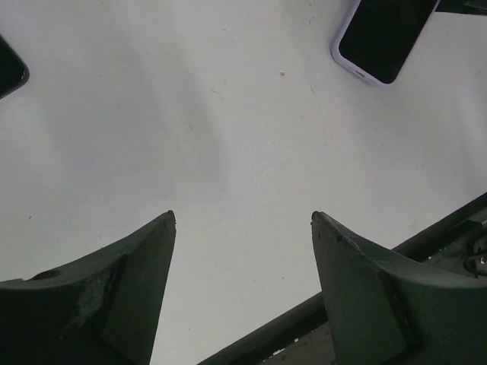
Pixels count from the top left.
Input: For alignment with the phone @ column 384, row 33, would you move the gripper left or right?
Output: right
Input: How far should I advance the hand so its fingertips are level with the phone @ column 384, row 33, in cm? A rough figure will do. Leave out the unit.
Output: 23
